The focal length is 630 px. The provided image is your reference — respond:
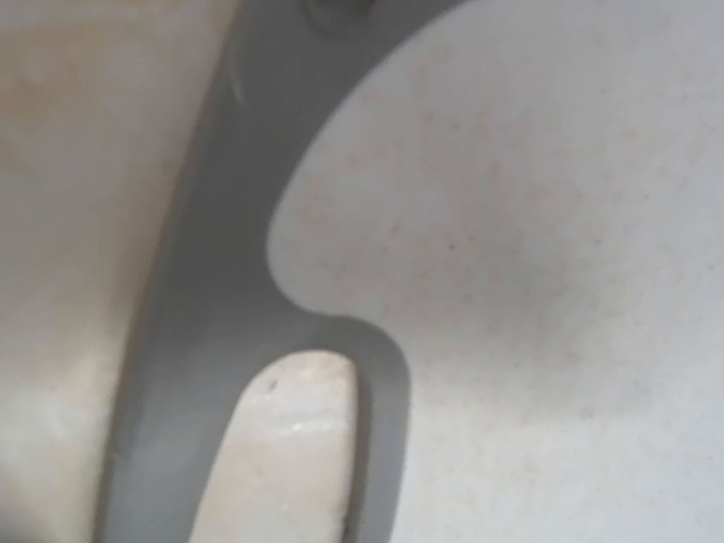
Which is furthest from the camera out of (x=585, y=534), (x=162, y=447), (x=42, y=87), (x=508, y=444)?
(x=585, y=534)

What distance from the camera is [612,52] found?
0.258ft

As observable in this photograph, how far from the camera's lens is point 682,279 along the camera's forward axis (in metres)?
0.10

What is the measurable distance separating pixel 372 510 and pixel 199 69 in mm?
70

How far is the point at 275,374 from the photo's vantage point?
3.25 inches

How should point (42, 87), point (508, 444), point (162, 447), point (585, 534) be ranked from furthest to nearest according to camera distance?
point (585, 534), point (508, 444), point (162, 447), point (42, 87)

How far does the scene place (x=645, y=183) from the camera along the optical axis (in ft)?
0.29

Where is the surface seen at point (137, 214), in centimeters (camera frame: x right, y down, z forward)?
(-2.4, -0.6, 6.7)

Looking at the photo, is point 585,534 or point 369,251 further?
point 585,534

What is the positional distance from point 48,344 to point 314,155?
3.6 centimetres

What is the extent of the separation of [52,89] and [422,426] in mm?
66

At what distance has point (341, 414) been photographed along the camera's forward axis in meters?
0.09

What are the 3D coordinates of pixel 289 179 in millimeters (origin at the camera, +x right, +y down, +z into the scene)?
(-8, -10, 71)

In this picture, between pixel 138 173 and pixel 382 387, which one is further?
pixel 382 387

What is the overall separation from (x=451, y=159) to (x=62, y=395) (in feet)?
0.17

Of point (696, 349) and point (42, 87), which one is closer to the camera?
point (42, 87)

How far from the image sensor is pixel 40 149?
0.06 meters

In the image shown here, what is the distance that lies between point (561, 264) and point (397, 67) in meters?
0.04

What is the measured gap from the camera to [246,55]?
0.06 m

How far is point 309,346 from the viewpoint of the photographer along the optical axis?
0.08 metres

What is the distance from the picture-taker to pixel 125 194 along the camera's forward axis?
6.5 centimetres

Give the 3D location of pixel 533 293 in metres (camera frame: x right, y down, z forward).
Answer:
(0.025, 0.003, 0.092)
